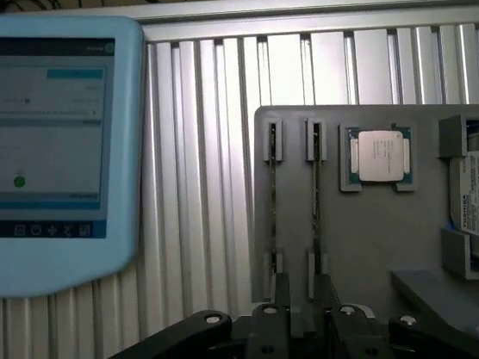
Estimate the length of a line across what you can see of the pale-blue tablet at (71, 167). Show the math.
Physical size ~ 21.6 cm
Edge pixels: (71, 16), (71, 286)
Apparent size = 286 - 16 = 270 px
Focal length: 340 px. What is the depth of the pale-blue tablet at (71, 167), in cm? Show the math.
Distance = focal length * physical size / apparent size = 340 * 21.6 / 270 = 27.2 cm
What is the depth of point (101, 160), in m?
0.270
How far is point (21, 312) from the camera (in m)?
0.298
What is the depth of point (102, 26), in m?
0.274
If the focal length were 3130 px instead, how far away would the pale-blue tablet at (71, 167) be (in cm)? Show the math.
Distance = focal length * physical size / apparent size = 3130 * 21.6 / 270 = 250.4 cm
